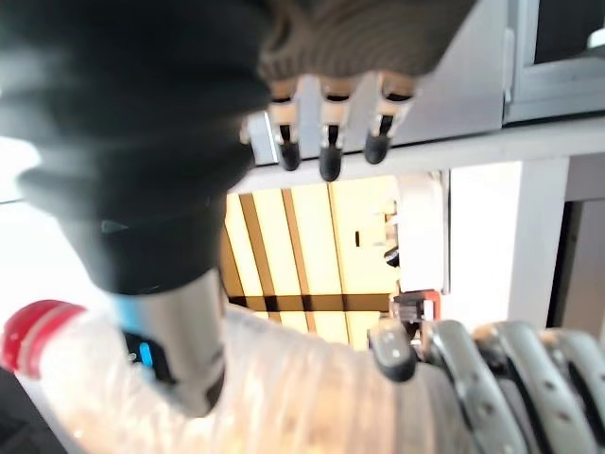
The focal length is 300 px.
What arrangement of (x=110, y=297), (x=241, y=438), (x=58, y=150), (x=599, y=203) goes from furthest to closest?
(x=599, y=203), (x=241, y=438), (x=110, y=297), (x=58, y=150)

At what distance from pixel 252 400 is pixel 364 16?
12.6 cm

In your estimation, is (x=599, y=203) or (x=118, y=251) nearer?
(x=118, y=251)

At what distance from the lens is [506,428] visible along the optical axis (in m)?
0.09

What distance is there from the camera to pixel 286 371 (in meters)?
0.12

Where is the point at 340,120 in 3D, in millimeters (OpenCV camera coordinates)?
(30, -70, 173)

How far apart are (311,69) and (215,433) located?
131 mm

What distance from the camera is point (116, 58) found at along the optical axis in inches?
1.74

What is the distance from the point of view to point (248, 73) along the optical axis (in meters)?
0.06

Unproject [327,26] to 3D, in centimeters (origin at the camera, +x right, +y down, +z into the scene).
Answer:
(0.9, -4.8, 6.7)

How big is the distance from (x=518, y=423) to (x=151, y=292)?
11.0 centimetres

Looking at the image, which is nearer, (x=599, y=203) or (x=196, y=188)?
(x=196, y=188)

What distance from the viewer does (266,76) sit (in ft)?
0.26

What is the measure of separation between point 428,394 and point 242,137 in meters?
0.10

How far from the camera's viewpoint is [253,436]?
0.11 m

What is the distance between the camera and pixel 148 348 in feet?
0.27

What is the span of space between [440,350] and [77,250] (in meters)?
0.12

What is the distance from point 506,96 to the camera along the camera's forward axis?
342 mm

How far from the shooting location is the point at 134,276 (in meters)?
0.07

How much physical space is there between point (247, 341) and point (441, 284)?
2.215 feet

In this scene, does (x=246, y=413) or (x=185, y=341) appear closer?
(x=185, y=341)

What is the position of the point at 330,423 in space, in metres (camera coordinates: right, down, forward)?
(0.015, 0.066, 0.108)

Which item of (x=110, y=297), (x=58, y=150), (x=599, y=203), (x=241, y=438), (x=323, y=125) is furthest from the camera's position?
(x=599, y=203)
